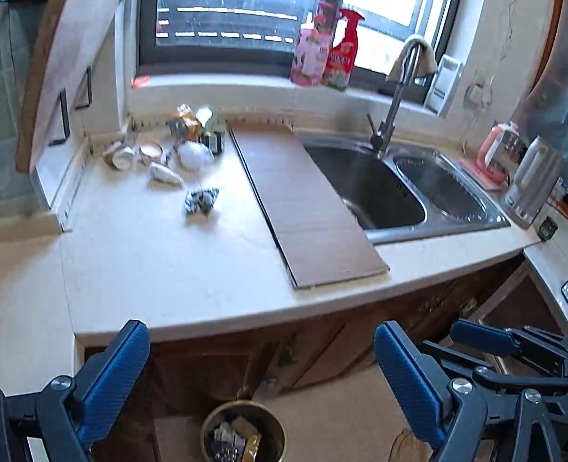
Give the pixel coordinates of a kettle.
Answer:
[533, 180]

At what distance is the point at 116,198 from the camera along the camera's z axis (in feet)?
1.46

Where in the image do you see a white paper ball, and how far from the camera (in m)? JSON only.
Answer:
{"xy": [195, 155], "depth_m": 0.520}

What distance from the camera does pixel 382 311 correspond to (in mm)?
557

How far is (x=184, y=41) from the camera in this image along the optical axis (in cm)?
67.4

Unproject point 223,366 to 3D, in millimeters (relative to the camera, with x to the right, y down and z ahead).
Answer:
(-107, 244, 477)

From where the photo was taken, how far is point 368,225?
849 millimetres

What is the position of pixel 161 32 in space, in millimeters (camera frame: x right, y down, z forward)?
(-330, -571, 628)

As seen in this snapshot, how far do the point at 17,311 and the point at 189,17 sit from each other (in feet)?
2.67

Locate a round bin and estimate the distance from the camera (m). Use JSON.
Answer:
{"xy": [208, 425], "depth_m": 0.646}

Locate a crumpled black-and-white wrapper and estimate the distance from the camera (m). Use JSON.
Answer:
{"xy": [201, 202], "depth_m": 0.446}

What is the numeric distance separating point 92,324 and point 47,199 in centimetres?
21.4

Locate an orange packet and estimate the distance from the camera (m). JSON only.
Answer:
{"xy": [185, 118], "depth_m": 0.533}

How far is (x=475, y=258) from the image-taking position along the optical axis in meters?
0.54

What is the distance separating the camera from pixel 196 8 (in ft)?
2.01

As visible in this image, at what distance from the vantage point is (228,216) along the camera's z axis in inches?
18.34

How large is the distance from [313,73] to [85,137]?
2.035 ft

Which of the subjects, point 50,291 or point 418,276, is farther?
point 418,276

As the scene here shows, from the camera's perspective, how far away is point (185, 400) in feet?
2.04

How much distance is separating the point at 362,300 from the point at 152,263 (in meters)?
0.31

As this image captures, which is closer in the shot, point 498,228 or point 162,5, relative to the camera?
point 162,5

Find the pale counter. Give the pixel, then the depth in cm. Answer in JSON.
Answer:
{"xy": [166, 274], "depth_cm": 36.1}

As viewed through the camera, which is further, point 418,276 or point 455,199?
point 455,199
